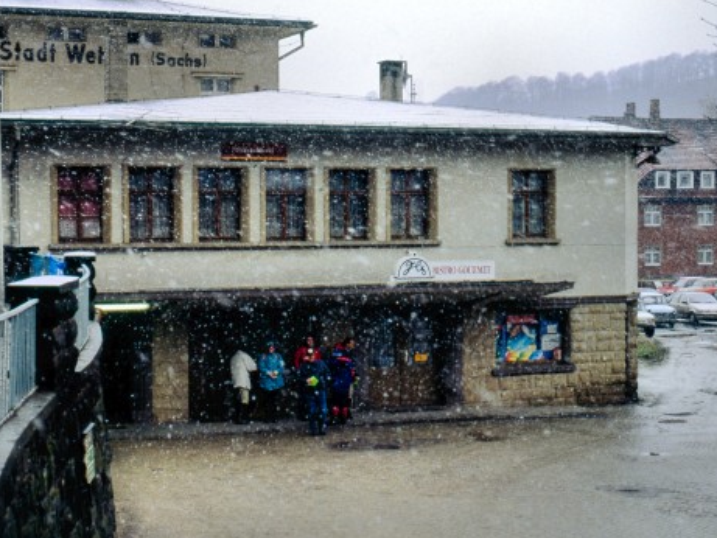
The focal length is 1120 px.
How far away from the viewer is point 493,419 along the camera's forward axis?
2440 centimetres

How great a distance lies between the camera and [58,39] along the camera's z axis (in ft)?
124

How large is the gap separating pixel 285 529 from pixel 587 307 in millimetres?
14136

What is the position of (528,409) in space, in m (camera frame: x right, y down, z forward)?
(3.86, 3.20, 25.57)

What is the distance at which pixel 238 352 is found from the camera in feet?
76.0

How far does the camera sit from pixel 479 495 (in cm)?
1649

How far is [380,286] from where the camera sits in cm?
2471

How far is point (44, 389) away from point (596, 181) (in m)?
20.2

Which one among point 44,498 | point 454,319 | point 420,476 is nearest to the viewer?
point 44,498

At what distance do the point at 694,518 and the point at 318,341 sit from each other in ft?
36.1

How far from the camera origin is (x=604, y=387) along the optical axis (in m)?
26.7

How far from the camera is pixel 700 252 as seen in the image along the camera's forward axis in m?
70.8

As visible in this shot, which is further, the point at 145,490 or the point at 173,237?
the point at 173,237

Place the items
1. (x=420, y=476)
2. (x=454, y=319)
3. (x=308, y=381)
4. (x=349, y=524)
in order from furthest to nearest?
(x=454, y=319)
(x=308, y=381)
(x=420, y=476)
(x=349, y=524)

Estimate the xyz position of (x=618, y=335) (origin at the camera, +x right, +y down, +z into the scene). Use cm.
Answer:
(620, 158, 2690)

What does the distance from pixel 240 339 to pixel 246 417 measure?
5.57 ft

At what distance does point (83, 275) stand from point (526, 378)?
1318 centimetres

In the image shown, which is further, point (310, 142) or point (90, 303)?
point (310, 142)

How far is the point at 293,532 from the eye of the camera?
1409cm

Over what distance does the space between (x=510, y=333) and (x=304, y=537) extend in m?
13.1

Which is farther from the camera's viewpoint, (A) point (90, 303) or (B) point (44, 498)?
(A) point (90, 303)

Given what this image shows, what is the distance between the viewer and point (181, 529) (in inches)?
559

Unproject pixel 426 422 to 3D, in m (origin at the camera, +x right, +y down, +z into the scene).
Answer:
(1.46, 3.27, 23.92)
